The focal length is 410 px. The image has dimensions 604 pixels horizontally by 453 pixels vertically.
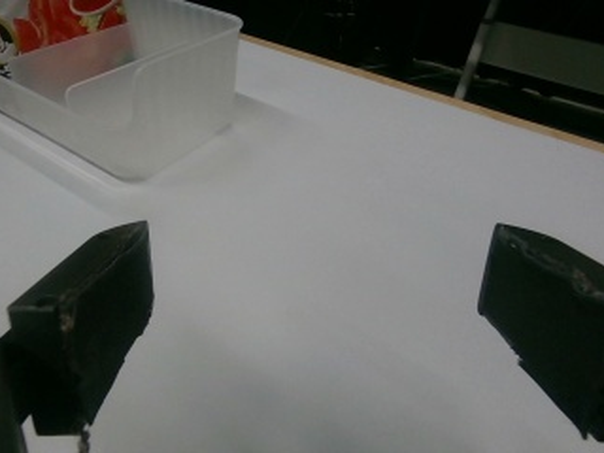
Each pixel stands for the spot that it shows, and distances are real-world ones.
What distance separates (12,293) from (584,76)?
5.750 ft

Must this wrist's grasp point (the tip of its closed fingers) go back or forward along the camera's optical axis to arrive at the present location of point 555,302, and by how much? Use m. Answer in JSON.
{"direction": "back", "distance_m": 0.038}

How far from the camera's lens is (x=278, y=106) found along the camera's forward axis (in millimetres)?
416

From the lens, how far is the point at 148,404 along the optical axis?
0.629ft

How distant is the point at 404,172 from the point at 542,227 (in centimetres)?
10.9

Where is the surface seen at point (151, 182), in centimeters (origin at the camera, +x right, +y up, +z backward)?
(-11.7, 3.5, -31.2)

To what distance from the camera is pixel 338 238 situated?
28.7 cm

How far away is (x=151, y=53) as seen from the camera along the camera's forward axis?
39.6 cm

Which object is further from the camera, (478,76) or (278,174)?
(478,76)

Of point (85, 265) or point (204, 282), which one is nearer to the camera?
point (85, 265)

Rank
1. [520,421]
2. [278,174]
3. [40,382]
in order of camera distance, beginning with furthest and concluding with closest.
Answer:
[278,174] → [520,421] → [40,382]

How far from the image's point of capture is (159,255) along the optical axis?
0.854 ft

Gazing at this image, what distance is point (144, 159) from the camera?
300mm

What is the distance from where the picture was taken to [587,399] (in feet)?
0.230

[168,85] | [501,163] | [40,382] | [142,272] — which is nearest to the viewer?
[40,382]

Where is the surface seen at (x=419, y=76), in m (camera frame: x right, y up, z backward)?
(0.534, 0.683, -1.901)

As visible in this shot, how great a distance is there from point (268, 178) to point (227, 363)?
0.530ft

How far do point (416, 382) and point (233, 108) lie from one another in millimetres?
269

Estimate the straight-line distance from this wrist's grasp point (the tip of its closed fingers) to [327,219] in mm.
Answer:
188

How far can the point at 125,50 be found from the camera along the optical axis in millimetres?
391

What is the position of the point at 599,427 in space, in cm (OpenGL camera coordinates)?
(4.8, -3.3, -7.0)

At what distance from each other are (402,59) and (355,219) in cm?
166.3

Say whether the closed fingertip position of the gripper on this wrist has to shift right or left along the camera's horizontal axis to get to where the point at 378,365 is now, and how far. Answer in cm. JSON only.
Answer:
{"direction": "right", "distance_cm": 3.9}

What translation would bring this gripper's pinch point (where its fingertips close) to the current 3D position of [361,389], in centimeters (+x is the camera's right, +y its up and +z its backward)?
(2.8, -7.6, -9.7)

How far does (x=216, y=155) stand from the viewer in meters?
0.344

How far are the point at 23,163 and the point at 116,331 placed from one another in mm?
314

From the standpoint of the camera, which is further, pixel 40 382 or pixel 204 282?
pixel 204 282
